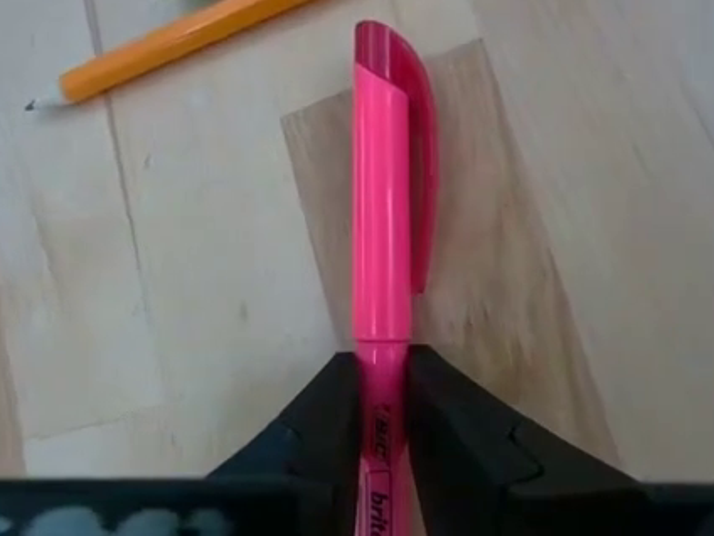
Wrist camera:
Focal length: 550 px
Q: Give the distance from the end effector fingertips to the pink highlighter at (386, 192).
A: The pink highlighter at (386, 192) sits 3.8 cm from the gripper's fingertips.
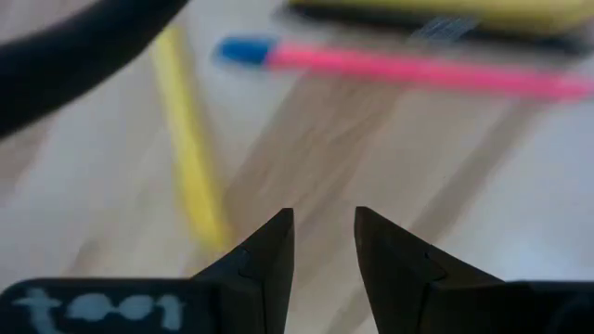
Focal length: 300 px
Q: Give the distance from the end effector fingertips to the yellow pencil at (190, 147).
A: The yellow pencil at (190, 147) sits 7.7 cm from the gripper's fingertips.
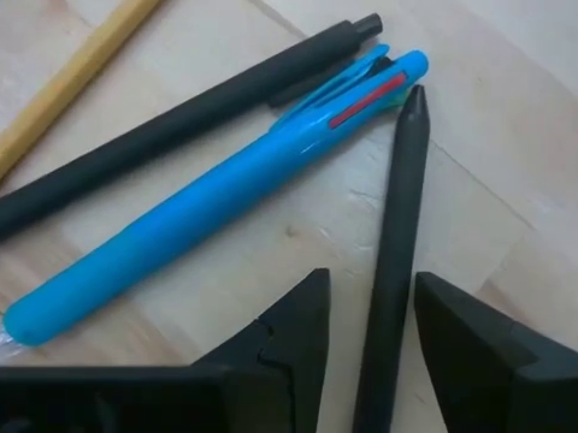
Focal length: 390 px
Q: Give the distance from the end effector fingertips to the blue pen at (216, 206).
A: The blue pen at (216, 206) sits 4.8 cm from the gripper's fingertips.
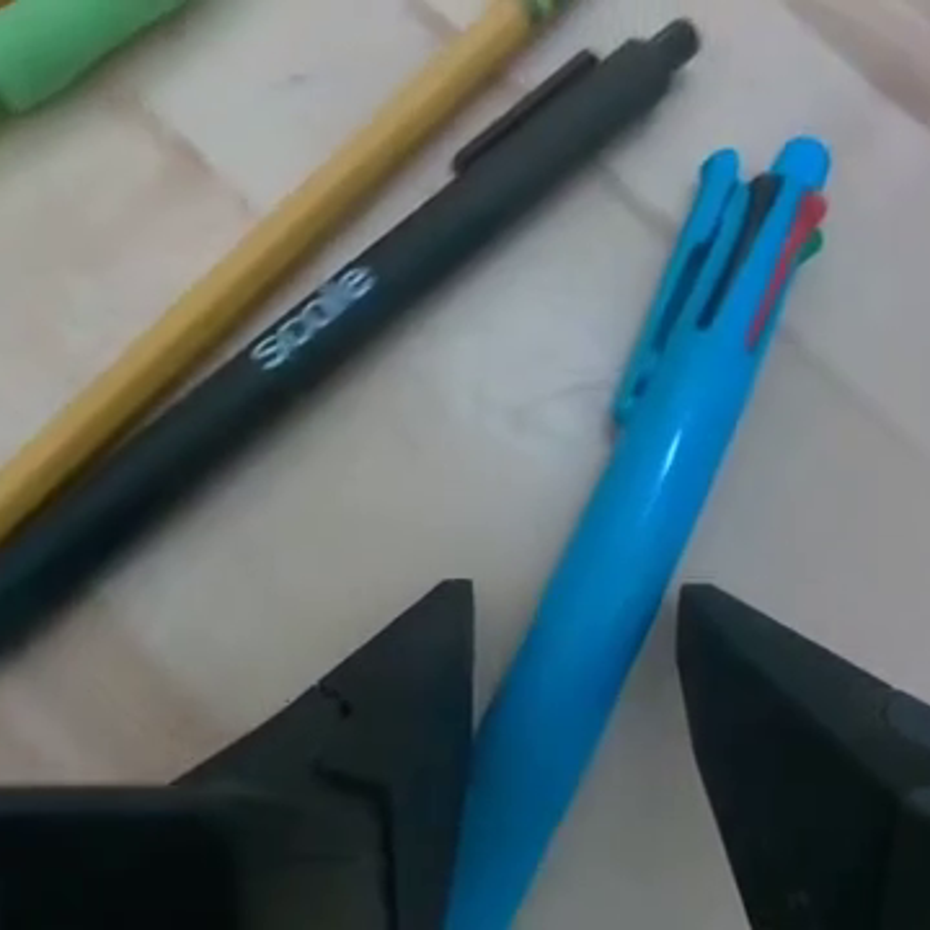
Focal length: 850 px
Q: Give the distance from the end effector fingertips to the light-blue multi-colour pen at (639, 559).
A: The light-blue multi-colour pen at (639, 559) sits 1.3 cm from the gripper's fingertips.
